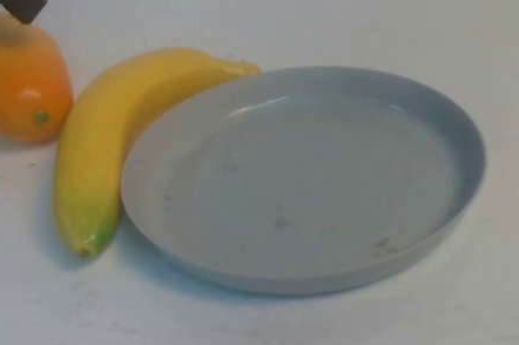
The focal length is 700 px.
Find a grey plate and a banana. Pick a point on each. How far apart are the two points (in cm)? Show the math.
Grey plate: at (304, 180), depth ≈ 37.1 cm
Banana: at (150, 81), depth ≈ 40.6 cm
Difference across the image ≈ 10.7 cm
Depth difference = 40.6 - 37.1 = 3.5 cm
Distance = √(difference across the image² + depth difference²) = √(10.7² + 3.5²) = 11.3 cm
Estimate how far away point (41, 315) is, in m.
0.31
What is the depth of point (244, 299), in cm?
31.0
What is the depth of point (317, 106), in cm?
42.4
